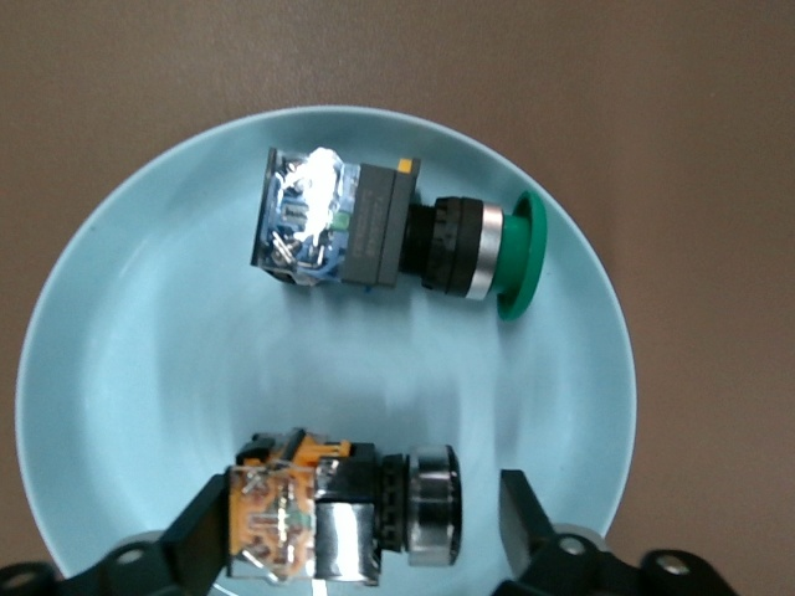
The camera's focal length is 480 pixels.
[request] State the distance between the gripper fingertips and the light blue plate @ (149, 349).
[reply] 8.6 centimetres
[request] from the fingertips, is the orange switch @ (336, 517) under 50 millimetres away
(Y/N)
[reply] Y
